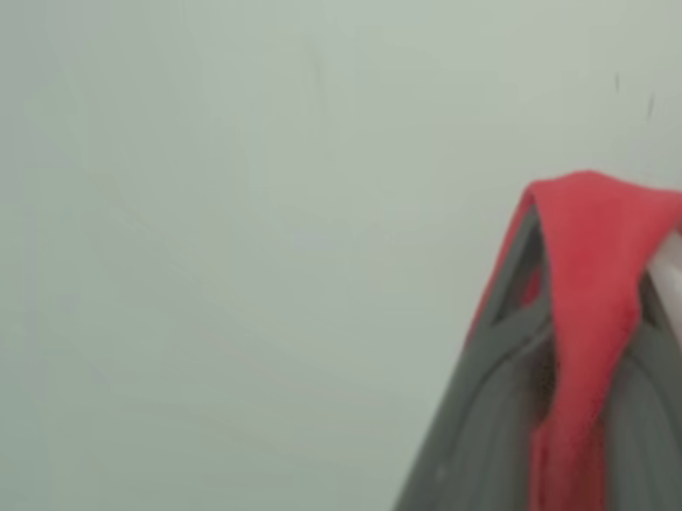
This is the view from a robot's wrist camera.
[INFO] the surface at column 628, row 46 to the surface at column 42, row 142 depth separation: 3.2 inches
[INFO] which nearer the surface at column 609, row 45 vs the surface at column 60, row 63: the surface at column 60, row 63
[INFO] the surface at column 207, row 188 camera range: 19.0 inches
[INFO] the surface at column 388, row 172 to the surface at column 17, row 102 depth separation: 3.1 inches
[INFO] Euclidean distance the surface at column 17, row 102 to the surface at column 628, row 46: 17.0 inches
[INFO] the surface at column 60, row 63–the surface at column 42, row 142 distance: 1.8 inches
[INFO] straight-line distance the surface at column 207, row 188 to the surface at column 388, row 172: 4.8 inches
